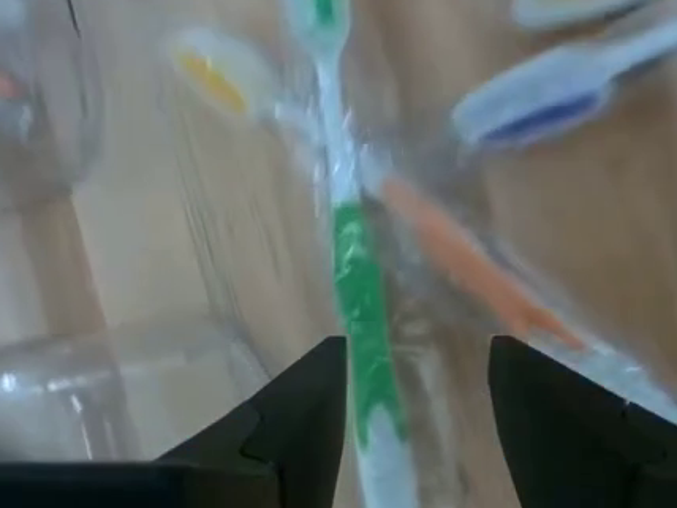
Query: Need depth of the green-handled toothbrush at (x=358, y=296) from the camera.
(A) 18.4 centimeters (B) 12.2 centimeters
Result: (B) 12.2 centimeters
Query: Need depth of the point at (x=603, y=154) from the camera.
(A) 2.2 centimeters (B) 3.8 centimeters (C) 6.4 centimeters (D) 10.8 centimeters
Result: (D) 10.8 centimeters
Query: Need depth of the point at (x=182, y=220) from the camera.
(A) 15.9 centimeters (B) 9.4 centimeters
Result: (A) 15.9 centimeters
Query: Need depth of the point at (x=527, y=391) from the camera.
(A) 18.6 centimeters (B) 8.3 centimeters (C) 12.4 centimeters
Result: (B) 8.3 centimeters
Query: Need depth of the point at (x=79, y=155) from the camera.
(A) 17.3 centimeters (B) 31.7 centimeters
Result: (A) 17.3 centimeters
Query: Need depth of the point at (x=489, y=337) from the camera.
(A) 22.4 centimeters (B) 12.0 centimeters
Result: (B) 12.0 centimeters
